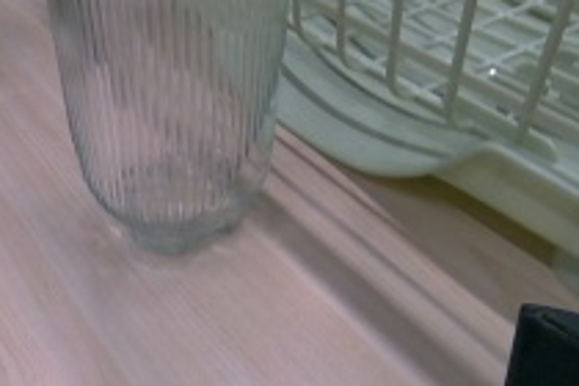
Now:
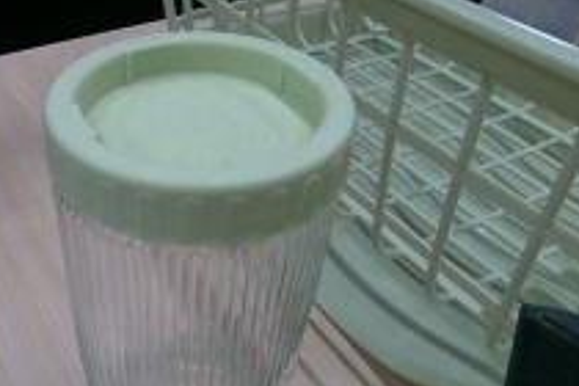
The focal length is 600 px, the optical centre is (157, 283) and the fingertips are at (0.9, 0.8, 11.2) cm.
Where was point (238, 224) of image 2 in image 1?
out of view
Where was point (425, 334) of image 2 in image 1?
[392, 141]
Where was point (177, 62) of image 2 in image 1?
out of view
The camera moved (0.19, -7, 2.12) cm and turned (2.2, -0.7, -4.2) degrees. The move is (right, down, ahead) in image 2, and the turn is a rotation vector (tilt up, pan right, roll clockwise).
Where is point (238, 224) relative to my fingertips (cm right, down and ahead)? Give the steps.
Same point in image 1: out of view, so can't triangulate
Estimated depth ≈ 13.4 cm
Right of the camera = (x − centre x) × depth ÷ focal length = (238 − 157) × 13.4 ÷ 600 = 1.8 cm
Down from the camera = (y − centre y) × depth ÷ focal length = (224 − 283) × 13.4 ÷ 600 = -1.3 cm
From the fingertips = (right, down, depth) − fingertips = (1.8, -1.3, 13.4) − (0.9, 0.8, 11.2) = (0.9, -2.1, 2.2) cm
Between the fingers? no
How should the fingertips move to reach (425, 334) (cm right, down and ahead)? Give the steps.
Same point in image 1: (392, 141)
Lens distortion: small
Corrected for the turn = (392, 141) rotated by (-2.2, 0.7, 4.2) degrees = (408, 182)
Shift in y = 182 − 334 = -152 px
Pixels from centre = 182 − 283 = -101 px
Depth = (focal length × move down − pixels from centre × move ahead) ÷ shift = (600 × (-7) − (-101) × 2.12) ÷ (-152) = (-4200 − (-214.12)) ÷ (-152) = -3985.88 ÷ (-152) = 26.2 cm
Right of the camera = (x − centre x) × depth ÷ focal length = (425 − 157) × 26.2 ÷ 600 = 11.7 cm
Down from the camera = (y − centre y) × depth ÷ focal length = (334 − 283) × 26.2 ÷ 600 = 2.2 cm
From the fingertips = (right, down, depth) − fingertips = (11.7, 2.2, 26.2) − (0.9, 0.8, 11.2) = (10.8, 1.4, 15.0) cm
Between the fingers? no
